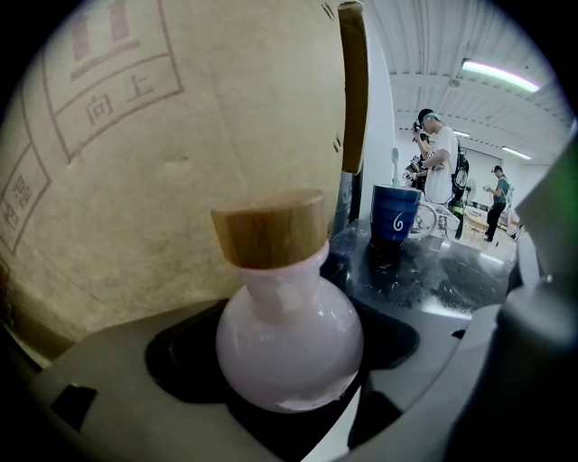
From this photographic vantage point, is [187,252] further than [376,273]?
No

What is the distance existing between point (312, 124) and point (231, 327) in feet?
0.47

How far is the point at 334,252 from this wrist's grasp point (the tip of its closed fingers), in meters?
0.10

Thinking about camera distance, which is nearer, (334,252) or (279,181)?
(279,181)

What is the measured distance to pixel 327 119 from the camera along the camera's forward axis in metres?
0.09

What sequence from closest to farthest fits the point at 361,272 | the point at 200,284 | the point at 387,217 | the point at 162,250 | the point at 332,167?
the point at 162,250 → the point at 200,284 → the point at 332,167 → the point at 361,272 → the point at 387,217

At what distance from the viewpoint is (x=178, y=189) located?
1.86 inches

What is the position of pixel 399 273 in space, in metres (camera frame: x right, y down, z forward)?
(0.136, 0.051, 0.136)

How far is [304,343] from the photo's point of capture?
60 millimetres

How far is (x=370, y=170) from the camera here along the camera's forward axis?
3.283ft

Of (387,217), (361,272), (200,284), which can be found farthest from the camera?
(387,217)

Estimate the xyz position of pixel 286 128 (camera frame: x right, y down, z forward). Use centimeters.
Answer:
(-0.1, -6.2, 7.0)

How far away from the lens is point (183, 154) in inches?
1.68

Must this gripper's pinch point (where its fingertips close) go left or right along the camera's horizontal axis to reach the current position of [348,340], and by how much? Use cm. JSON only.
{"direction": "right", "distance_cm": 2.7}

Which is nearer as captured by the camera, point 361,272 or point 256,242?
point 256,242

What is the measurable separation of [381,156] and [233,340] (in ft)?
4.38

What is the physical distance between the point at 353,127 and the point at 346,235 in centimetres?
17.9

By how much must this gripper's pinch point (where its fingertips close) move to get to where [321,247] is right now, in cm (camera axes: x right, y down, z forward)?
(0.8, -4.6, -4.7)

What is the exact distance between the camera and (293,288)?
6.3 centimetres

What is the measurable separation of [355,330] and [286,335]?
0.04 m

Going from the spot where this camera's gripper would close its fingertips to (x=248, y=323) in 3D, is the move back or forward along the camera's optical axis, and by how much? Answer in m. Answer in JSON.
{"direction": "back", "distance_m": 0.042}

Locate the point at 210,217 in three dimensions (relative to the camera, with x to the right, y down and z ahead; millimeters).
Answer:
(-40, -7, 64)

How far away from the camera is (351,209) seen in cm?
119.4

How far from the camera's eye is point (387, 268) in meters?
0.15

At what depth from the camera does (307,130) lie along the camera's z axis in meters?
0.08

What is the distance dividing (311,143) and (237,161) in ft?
0.20

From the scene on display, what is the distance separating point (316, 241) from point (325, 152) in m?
0.09
